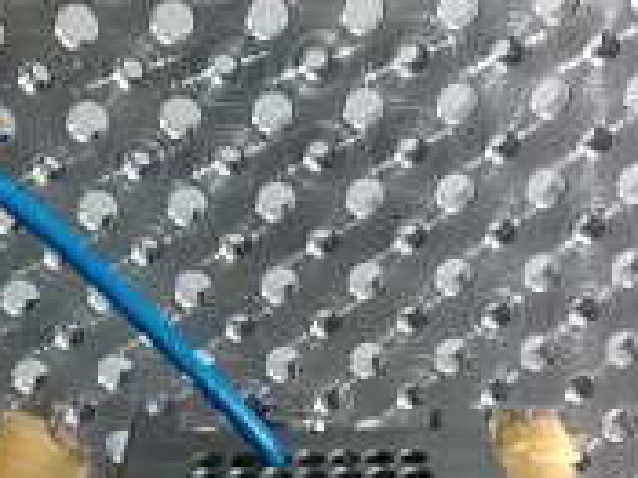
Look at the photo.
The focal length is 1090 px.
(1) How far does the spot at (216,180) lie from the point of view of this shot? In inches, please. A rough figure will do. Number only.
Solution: 10
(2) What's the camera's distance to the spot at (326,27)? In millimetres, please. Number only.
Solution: 246
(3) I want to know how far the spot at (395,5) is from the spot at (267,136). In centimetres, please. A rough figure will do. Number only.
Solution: 4
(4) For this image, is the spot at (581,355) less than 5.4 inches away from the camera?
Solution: No
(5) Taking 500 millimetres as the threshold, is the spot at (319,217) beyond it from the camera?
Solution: No
